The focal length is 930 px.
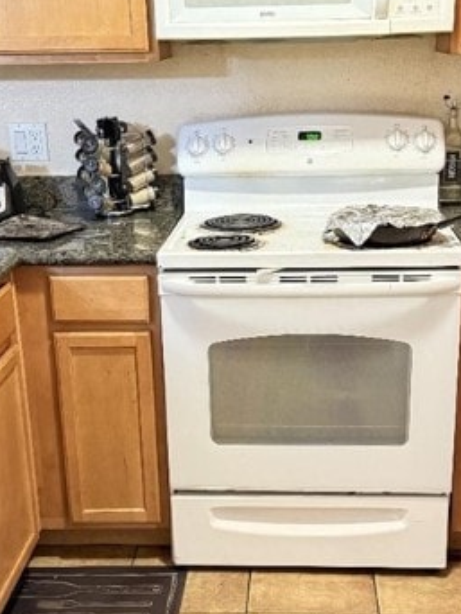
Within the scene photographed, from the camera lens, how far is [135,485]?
8.50ft

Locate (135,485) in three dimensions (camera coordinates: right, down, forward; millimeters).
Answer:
(-267, 503, 2590)

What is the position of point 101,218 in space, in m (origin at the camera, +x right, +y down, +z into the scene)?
(-0.38, -0.26, 2.78)

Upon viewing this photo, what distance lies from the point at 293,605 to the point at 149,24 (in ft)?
5.23

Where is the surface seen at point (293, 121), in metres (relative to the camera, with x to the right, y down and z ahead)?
(0.18, -0.54, 2.77)

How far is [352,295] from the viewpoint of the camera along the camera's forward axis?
2327 millimetres

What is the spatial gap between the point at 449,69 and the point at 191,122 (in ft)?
2.59

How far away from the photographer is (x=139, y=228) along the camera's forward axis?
2.65 metres

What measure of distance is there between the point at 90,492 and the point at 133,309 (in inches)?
21.9

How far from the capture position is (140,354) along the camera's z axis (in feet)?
8.16

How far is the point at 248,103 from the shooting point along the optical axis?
290 centimetres

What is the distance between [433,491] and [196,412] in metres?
0.67

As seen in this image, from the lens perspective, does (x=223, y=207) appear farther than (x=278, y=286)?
Yes

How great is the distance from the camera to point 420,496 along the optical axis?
2481mm

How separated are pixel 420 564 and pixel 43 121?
174 centimetres

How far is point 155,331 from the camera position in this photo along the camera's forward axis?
2.46 metres

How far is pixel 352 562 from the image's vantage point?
100 inches

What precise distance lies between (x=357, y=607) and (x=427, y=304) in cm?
82

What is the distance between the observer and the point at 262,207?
9.11 feet

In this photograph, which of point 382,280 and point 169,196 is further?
point 169,196
